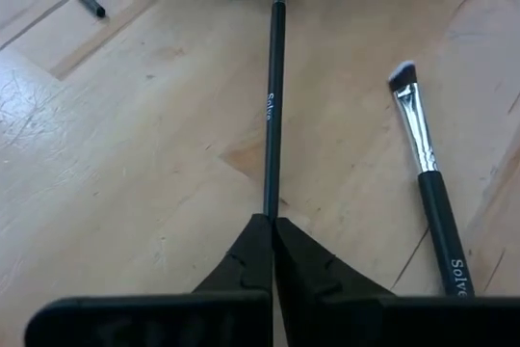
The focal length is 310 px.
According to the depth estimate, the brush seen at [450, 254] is four inches from the camera.
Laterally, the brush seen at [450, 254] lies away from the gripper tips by two inches to the right.
